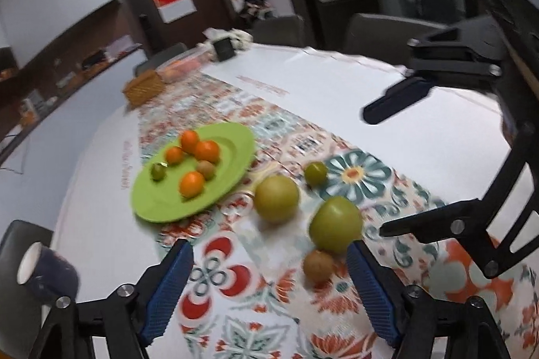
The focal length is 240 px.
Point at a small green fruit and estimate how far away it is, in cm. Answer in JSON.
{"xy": [158, 172], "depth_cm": 36.7}
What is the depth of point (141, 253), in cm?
28.0
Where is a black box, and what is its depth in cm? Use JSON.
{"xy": [222, 48], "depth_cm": 87.4}
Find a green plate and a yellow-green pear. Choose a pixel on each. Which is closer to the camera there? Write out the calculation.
Green plate: pixel (229, 142), depth ≈ 38.7 cm
Yellow-green pear: pixel (276, 198), depth ≈ 22.6 cm
Depths: 22.6 < 38.7
Closer to the camera: yellow-green pear
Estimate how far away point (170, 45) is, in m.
1.990
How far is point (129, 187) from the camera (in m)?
0.408
